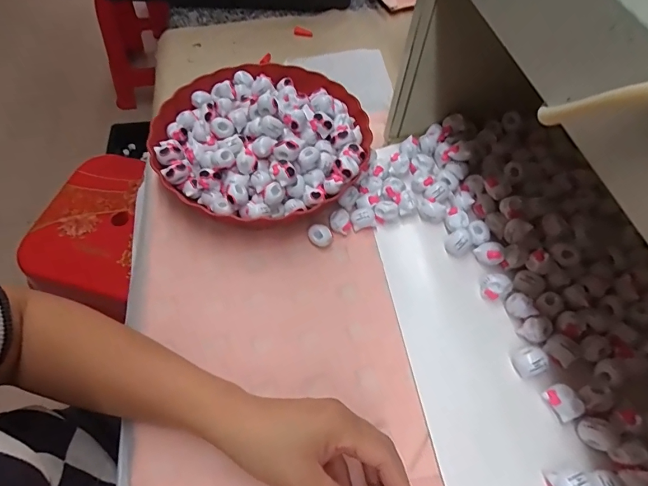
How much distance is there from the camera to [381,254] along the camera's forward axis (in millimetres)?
442

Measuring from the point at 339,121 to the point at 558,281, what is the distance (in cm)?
27.3

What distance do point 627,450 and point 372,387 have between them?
188mm

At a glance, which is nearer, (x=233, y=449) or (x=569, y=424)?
(x=233, y=449)

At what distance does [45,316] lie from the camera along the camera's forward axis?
1.062ft

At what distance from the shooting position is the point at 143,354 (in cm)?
32.1

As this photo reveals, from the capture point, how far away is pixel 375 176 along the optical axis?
47.3 centimetres

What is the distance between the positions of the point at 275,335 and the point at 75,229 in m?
0.542

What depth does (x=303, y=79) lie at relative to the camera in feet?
1.745

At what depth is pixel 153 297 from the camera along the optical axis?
0.405 m

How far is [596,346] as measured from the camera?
370mm

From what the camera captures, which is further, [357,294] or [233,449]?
[357,294]

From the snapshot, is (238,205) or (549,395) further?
(238,205)

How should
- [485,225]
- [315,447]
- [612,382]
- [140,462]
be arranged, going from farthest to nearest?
[485,225] > [612,382] > [140,462] > [315,447]

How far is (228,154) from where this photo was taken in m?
0.432

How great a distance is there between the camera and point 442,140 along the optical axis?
0.491 metres

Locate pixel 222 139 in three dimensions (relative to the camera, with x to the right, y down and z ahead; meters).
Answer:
(-0.115, -0.116, 0.454)

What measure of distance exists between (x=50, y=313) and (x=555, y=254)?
0.454 meters

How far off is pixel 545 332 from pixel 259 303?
10.14 inches

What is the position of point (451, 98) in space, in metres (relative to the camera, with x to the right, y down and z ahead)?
(0.143, -0.163, 0.475)

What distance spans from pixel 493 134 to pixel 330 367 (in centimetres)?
33.3

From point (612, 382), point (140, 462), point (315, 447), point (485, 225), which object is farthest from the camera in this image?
point (485, 225)

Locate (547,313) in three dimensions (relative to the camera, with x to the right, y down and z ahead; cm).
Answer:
(19.7, 6.3, 38.1)
